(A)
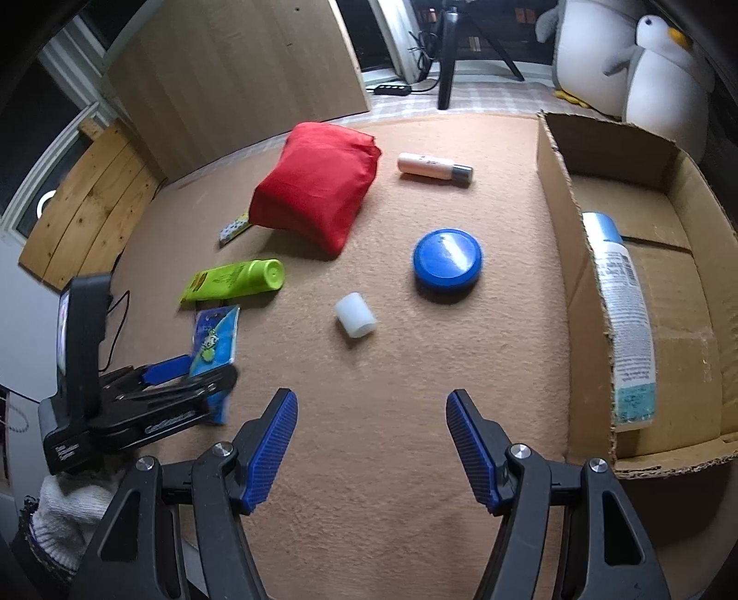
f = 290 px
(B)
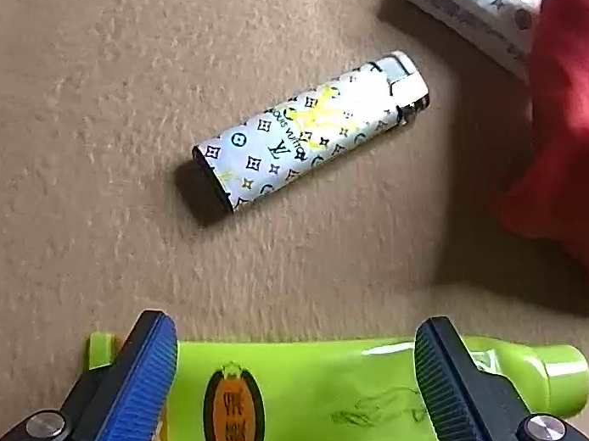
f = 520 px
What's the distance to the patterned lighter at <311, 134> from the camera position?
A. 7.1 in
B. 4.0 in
A
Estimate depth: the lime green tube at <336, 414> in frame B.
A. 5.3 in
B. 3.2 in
A
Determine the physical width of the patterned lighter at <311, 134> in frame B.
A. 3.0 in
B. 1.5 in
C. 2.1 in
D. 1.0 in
D
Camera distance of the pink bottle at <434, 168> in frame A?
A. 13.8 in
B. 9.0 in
B
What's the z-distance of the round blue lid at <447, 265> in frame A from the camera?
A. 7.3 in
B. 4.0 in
A
